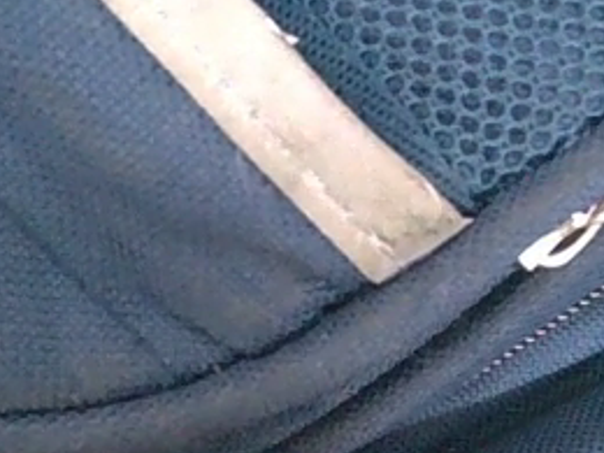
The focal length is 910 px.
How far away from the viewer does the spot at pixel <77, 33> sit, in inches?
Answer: ~2.8 in
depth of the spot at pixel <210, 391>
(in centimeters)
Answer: ~8.2 cm
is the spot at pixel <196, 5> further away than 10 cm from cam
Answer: no
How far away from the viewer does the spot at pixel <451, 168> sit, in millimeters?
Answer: ~76 mm
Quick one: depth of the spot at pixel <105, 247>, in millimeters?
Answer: ~80 mm
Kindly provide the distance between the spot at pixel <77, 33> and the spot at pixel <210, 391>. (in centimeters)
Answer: ~3.4 cm
